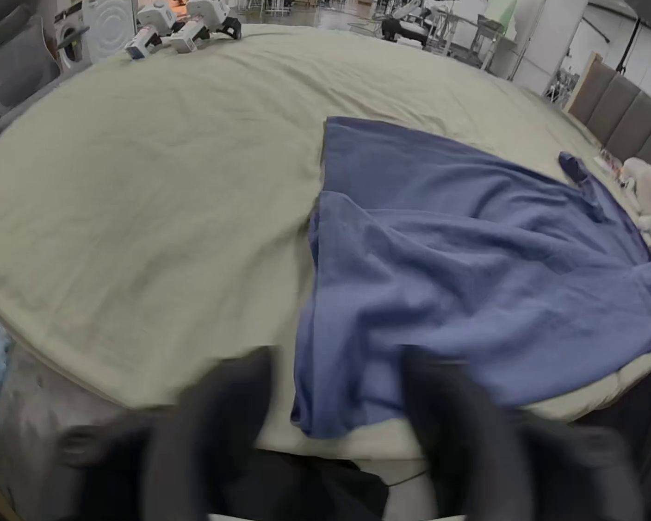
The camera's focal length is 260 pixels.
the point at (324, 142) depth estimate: 10.4 in.
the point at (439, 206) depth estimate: 9.2 in.
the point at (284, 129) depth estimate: 11.0 in.
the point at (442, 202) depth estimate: 9.4 in.
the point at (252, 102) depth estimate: 12.3 in.
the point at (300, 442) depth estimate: 5.0 in.
